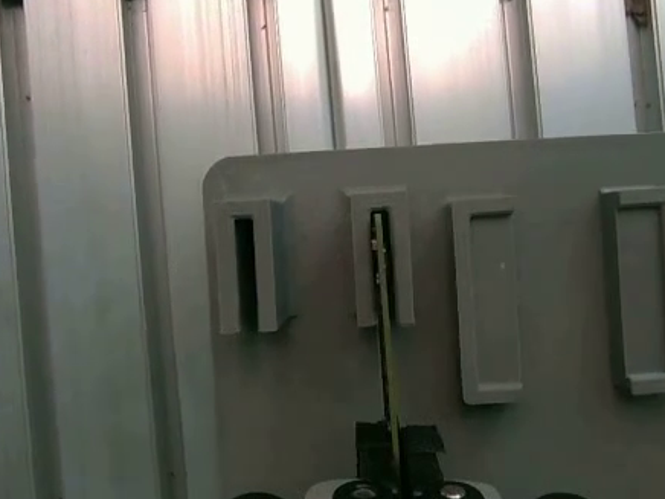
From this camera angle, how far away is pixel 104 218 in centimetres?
19.2

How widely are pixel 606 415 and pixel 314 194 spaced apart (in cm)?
10.9

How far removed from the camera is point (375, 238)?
0.536 feet

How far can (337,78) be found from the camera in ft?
0.616

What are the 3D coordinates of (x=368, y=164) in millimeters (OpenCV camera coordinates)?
(11, -26, 180)

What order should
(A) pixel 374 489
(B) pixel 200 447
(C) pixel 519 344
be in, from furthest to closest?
(B) pixel 200 447 > (C) pixel 519 344 > (A) pixel 374 489

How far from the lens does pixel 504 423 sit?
18.1 cm

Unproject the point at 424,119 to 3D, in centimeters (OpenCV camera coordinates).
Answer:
(2.9, -4.0, 18.6)

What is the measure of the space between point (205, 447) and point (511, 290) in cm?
10.5

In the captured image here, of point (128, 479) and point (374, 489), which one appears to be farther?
point (128, 479)

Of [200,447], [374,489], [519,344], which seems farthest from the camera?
[200,447]

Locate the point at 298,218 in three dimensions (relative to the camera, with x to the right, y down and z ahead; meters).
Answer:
(-0.010, -0.009, 0.181)

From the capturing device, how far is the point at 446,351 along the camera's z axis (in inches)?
7.07

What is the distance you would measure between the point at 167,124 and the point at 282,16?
0.164 ft

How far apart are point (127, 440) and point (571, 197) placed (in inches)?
6.11

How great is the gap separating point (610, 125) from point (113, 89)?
0.157 metres

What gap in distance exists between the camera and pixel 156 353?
19.3 centimetres

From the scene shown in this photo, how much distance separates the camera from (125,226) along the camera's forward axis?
7.55 inches

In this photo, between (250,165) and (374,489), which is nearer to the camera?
(374,489)

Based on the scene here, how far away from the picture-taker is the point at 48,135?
0.192 m

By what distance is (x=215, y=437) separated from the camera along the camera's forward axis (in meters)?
0.190

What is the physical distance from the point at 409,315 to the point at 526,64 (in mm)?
89

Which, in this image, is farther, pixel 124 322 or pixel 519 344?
pixel 124 322
